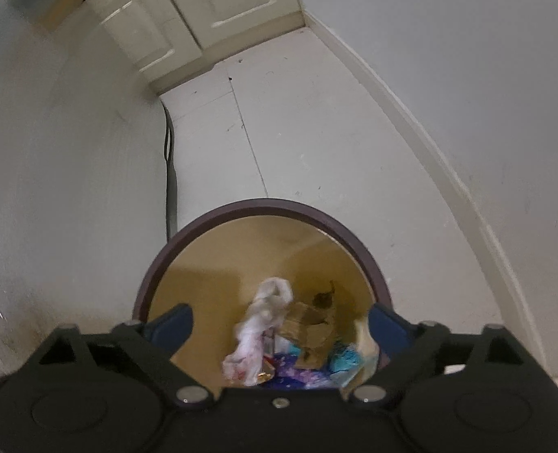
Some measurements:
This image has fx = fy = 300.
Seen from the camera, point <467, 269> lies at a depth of 42.6 cm.
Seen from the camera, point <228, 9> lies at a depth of 72.6 cm.
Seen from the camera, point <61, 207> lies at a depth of 34.8 cm.
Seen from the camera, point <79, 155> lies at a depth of 41.5 cm.
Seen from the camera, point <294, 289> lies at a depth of 42.5 cm.
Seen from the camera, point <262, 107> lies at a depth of 72.1 cm.
